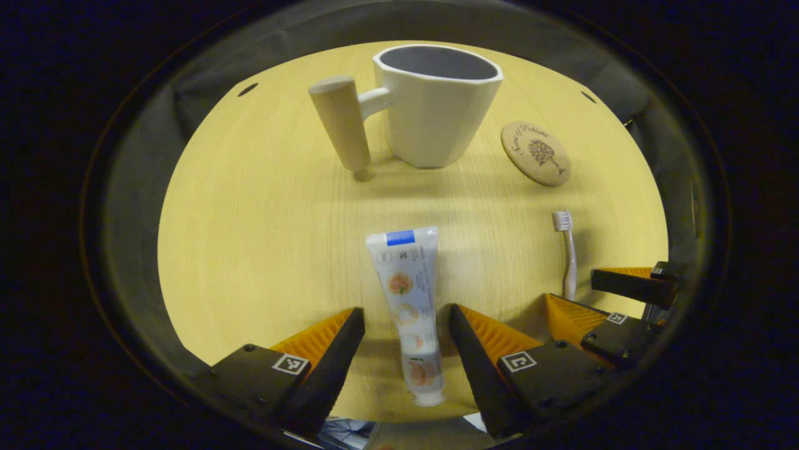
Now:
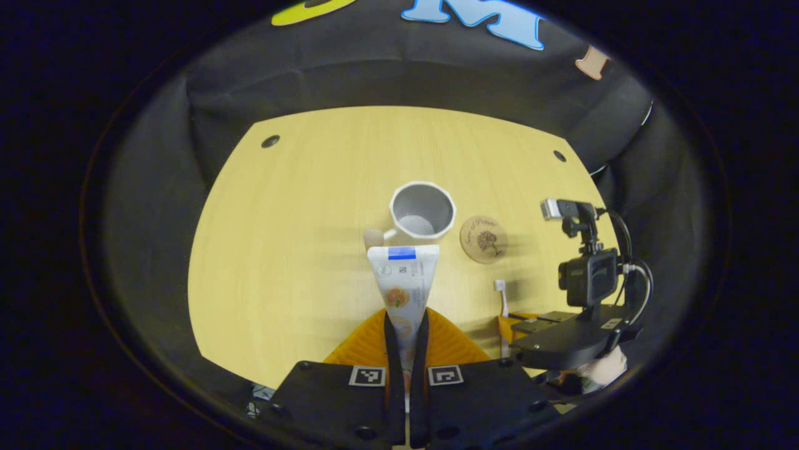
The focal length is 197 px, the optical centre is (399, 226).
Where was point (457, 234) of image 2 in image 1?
[498, 139]
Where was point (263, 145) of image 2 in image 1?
[240, 94]
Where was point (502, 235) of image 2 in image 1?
[560, 151]
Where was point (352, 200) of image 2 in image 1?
hidden
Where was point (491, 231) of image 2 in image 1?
[545, 142]
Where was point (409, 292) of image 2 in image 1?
moved
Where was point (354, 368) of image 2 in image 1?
on the gripper
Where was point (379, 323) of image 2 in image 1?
on the gripper
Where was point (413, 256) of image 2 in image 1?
moved
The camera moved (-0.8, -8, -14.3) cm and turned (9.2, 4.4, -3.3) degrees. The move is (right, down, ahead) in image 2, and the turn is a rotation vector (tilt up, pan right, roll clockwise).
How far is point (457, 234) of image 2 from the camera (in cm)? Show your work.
Match in image 1: (498, 139)
Lens distortion: too large to triangulate
Depth ≈ 33.9 cm
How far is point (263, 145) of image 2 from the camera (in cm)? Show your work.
Match in image 1: (240, 94)
Lens distortion: too large to triangulate
Depth ≈ 43.0 cm
